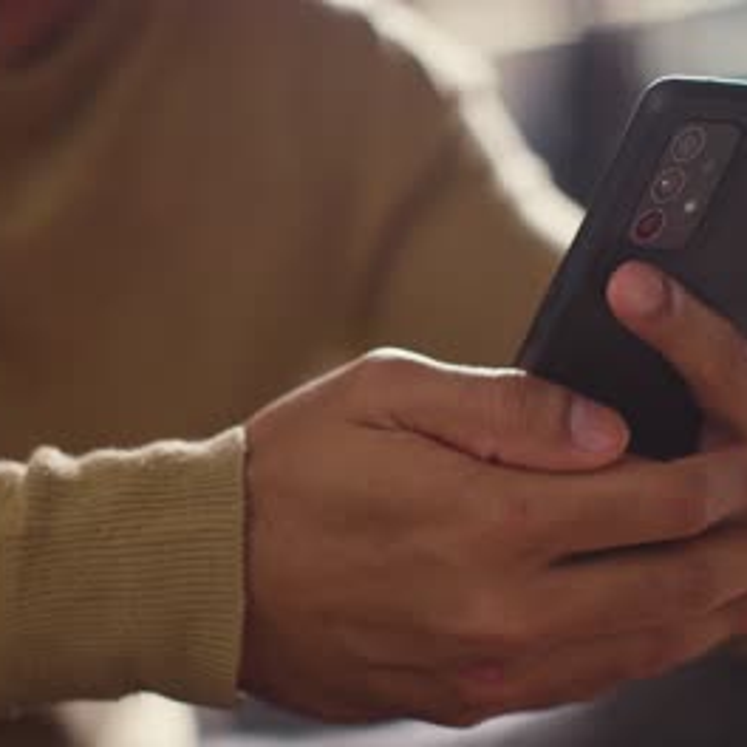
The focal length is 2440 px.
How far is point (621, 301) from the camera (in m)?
0.695
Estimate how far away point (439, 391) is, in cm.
68.2
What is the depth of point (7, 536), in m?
0.687
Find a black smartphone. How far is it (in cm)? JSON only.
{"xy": [691, 227], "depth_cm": 70.8}
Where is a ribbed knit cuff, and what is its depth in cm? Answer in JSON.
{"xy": [134, 572], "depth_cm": 68.7}
